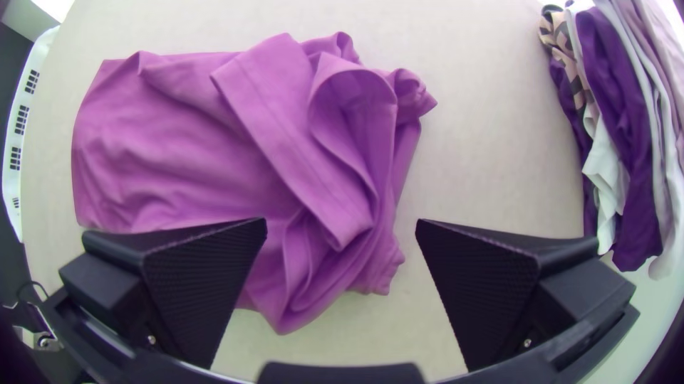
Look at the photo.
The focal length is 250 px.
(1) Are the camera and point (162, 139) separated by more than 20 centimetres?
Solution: No.
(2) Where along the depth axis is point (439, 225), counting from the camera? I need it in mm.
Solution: Approximately 83 millimetres.
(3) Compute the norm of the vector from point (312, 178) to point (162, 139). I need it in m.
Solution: Straight line: 0.108 metres.
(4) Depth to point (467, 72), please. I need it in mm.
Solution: Somewhere near 183 millimetres.
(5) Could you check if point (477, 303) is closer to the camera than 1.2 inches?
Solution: No.
